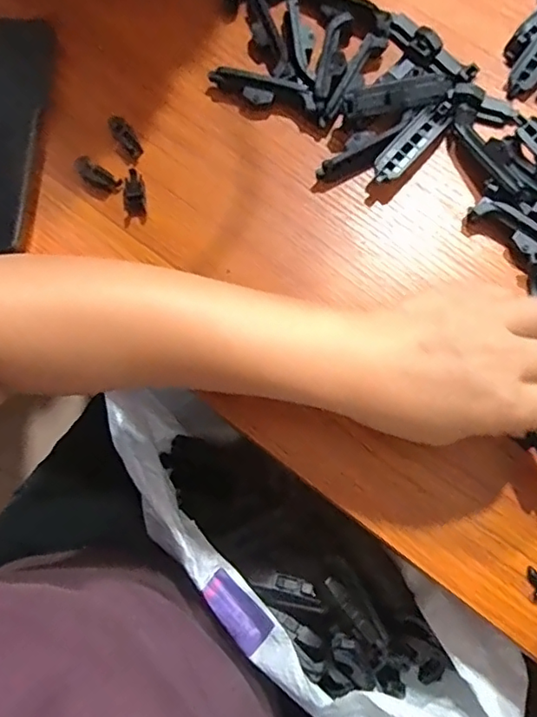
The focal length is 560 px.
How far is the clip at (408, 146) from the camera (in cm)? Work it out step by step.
Endpoints: (449, 102), (375, 181)
Real size ≈ 7.0 cm
Size in the image = √((449 − 375)² + (181 − 102)²) = 108 px
Distance = focal length × real size / size in the image = 560 × 7.0 / 108 = 36.3 cm
